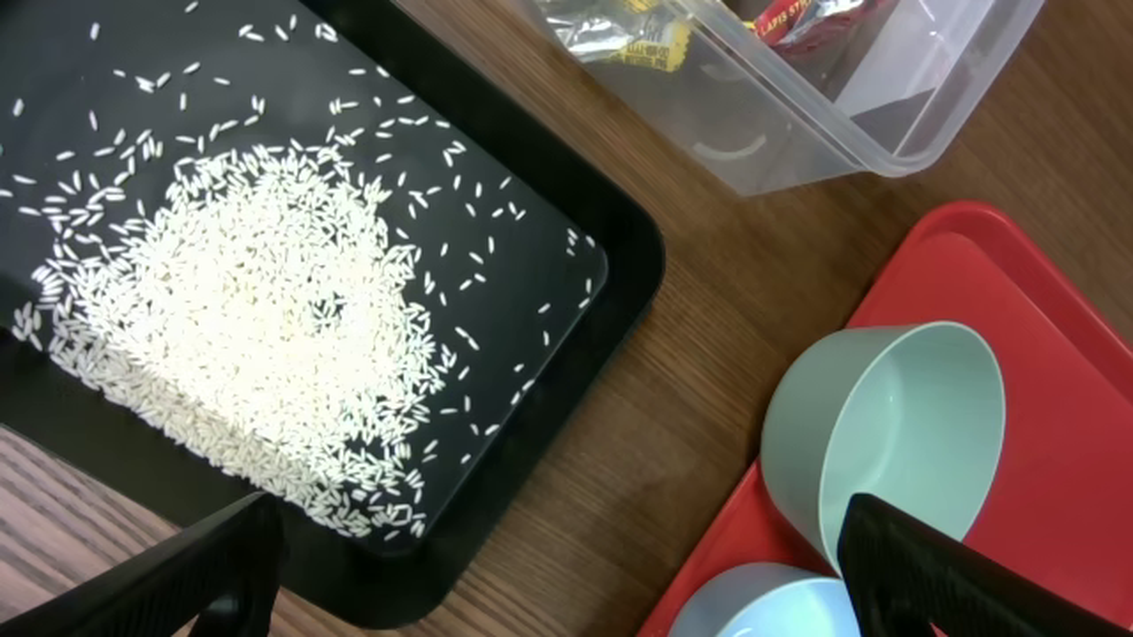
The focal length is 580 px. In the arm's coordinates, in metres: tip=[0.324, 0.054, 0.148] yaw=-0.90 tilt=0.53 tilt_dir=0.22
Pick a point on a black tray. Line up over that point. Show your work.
Black tray: at (379, 584)
Where the gripper would land: (474, 405)
Offset right in the image ≈ -0.038 m
Offset up in the image ≈ -0.068 m
Image right, in the arm's axes = (cos(yaw), sin(yaw)) = (cos(-0.90), sin(-0.90)) = (0.622, -0.783)
Image up, in the arm's axes = (-sin(yaw), cos(yaw)) = (0.783, 0.622)
Move = offset right × image right + offset up × image up = -0.038 × (0.622, -0.783) + (-0.068) × (0.783, 0.622) = (-0.077, -0.013) m
Target = tip + move = (0.324, 0.054) + (-0.077, -0.013) = (0.247, 0.041) m
Length of the move = √((-0.077)² + (-0.013)²) = 0.078 m
Lined up already (within 0.02 m)? 0.078 ≥ 0.02, so no
